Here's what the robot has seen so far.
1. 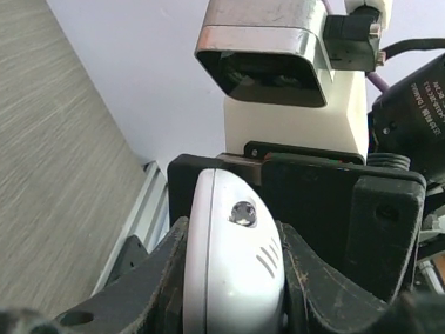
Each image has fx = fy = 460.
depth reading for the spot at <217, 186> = 4 inches
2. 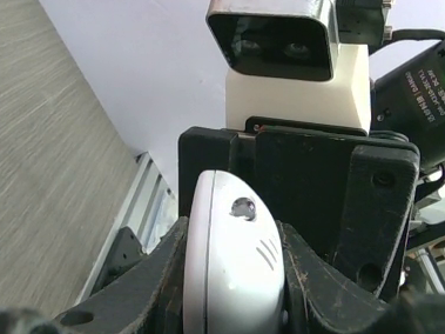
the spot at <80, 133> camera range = 22 inches
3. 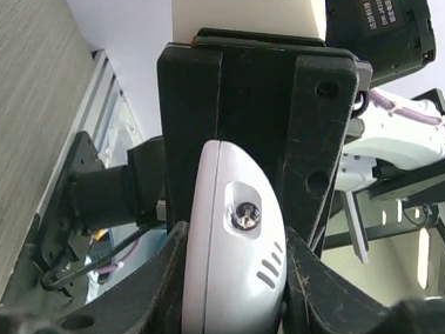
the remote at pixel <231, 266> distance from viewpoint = 3 inches
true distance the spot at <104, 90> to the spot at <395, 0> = 21 inches
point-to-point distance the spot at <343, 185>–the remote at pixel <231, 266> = 18 inches
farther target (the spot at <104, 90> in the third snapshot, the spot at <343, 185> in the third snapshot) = The spot at <104, 90> in the third snapshot
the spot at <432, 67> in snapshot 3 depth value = 30 inches
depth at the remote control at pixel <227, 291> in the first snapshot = 3 inches
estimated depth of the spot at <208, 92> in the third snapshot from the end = 27 inches
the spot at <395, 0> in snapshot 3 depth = 9 inches
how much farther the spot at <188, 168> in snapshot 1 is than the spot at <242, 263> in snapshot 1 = 4 inches
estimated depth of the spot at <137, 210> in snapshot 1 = 24 inches
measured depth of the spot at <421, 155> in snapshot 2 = 9 inches
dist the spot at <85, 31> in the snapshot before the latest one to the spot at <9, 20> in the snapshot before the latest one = 6 inches
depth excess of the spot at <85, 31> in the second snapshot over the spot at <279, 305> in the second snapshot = 22 inches
